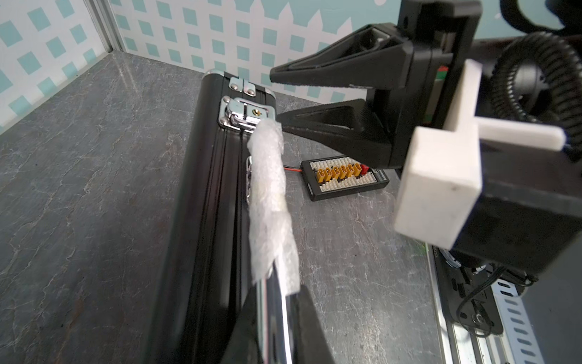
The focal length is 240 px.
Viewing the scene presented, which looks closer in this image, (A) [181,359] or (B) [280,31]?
(A) [181,359]

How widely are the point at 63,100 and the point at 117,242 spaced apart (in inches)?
12.66

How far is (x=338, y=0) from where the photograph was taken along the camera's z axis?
42.7 centimetres

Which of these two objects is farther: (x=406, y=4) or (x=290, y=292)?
(x=406, y=4)

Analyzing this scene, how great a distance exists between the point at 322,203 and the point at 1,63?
0.592 meters

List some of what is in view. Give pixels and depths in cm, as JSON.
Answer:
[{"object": "latch", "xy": [245, 113], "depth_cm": 16.1}]

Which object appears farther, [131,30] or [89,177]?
[131,30]

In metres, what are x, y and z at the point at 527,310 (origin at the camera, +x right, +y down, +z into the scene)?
(0.322, 0.163, 0.352)

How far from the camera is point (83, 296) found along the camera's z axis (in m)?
0.267

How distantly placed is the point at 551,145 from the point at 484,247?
3.8 cm

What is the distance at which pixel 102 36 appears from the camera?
52.6 centimetres

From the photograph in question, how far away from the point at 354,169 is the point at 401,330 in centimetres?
21.9

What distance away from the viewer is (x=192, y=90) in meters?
0.490

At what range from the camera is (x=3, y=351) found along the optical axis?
23.2 centimetres

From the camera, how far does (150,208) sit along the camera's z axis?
0.336 m

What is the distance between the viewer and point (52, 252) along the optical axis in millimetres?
284

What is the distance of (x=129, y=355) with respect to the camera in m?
0.248

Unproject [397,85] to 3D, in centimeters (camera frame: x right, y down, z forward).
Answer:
(5.5, -4.8, 12.5)
